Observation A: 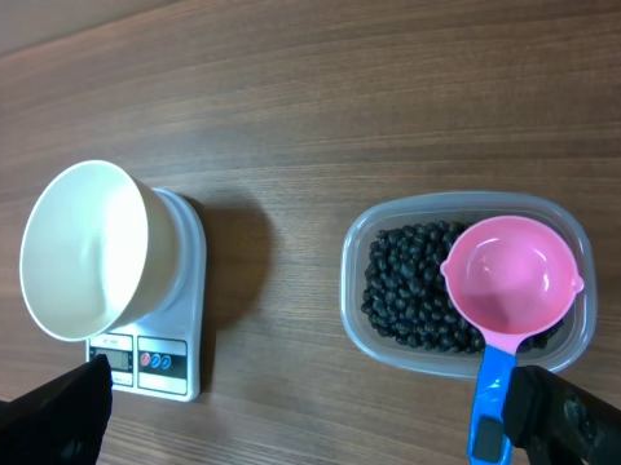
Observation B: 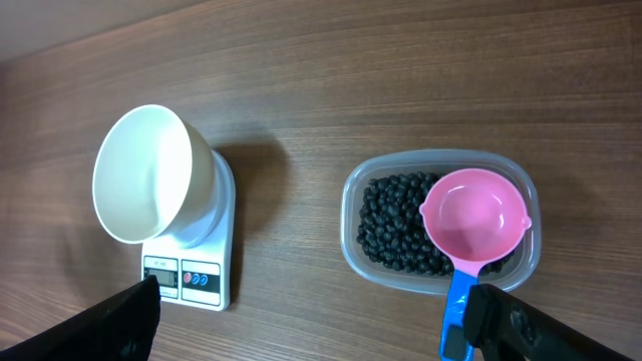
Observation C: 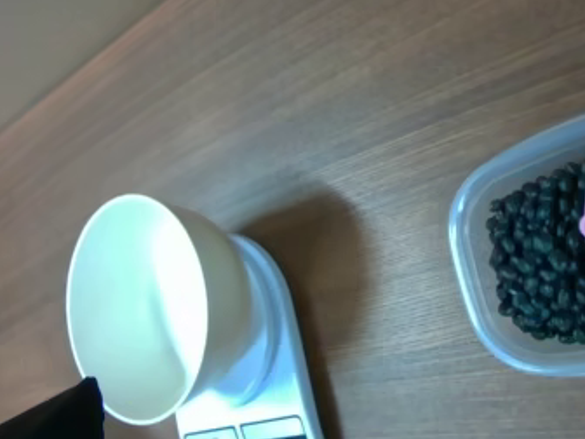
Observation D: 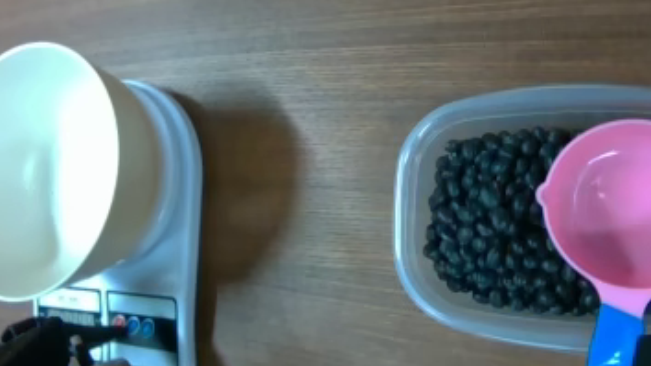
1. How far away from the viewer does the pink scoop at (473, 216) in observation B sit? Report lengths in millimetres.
About 276 millimeters.
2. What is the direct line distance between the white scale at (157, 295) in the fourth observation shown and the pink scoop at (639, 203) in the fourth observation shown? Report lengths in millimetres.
About 321 millimeters.
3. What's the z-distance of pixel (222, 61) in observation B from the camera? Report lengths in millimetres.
About 498 millimeters.
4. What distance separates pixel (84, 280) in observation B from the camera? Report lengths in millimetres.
About 546 millimeters.
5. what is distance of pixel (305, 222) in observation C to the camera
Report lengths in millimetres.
About 462 millimeters.
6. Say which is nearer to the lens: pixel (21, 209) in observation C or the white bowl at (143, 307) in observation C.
The white bowl at (143, 307) in observation C.
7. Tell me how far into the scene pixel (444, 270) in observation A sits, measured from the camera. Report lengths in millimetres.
About 267 millimeters.
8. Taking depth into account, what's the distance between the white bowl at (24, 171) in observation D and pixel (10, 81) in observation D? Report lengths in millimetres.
About 68 millimeters.
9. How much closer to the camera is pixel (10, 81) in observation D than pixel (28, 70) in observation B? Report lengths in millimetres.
294 millimeters.
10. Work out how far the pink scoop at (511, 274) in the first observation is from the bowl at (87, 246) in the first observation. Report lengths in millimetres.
About 413 millimeters.
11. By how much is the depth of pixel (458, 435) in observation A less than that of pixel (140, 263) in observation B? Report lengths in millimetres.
173 millimeters.
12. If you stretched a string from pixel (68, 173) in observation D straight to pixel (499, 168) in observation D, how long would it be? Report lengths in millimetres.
About 324 millimeters.
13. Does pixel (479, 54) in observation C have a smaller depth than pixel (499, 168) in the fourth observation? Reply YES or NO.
NO.
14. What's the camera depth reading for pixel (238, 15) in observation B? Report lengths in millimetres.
About 500 millimeters.
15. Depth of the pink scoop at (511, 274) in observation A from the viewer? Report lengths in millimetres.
About 276 millimeters.
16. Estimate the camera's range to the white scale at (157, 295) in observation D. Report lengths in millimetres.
About 437 millimeters.
